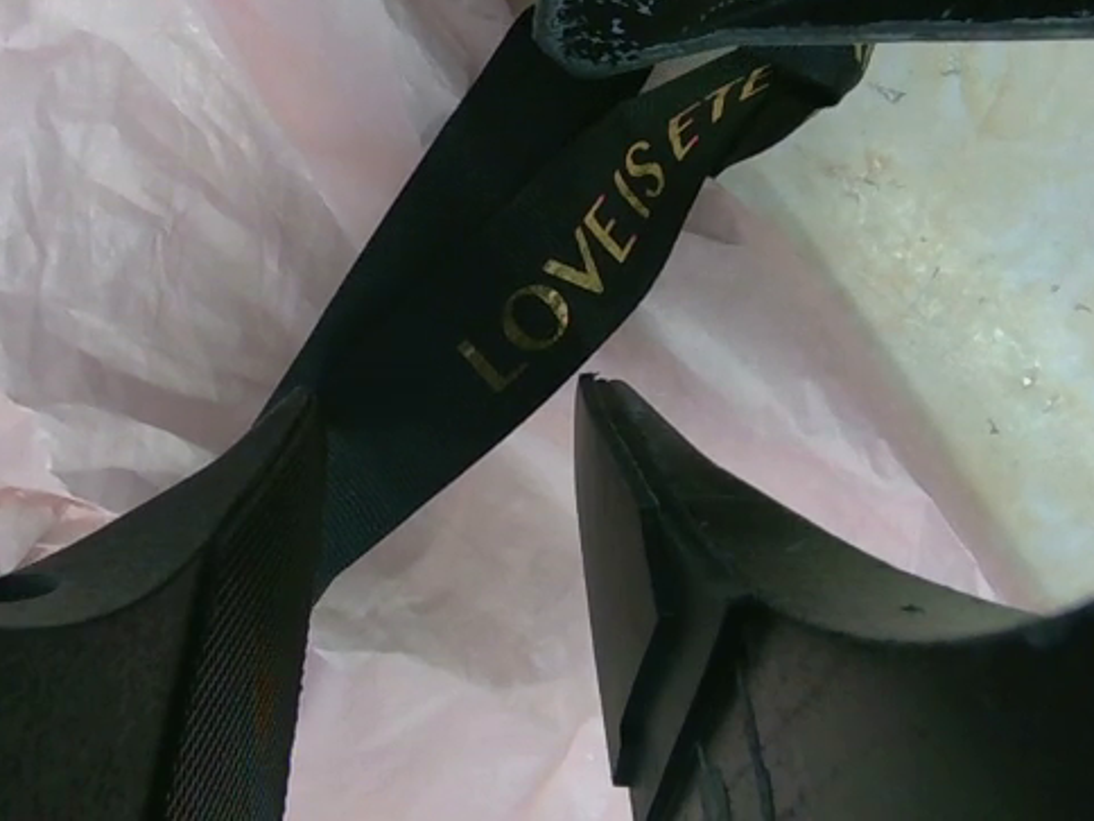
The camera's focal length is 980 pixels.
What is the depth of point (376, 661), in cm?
17.6
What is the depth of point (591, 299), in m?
0.144
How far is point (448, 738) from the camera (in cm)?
19.1
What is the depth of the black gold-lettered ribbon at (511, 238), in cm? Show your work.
Actual size ≈ 3.8 cm
Edge pixels: (426, 155), (609, 333)
Size in pixels = √((609 - 426)² + (333 - 155)²) = 255 px
Depth = focal length · actual size / size in pixels = 980 · 3.8 / 255 = 14.6 cm
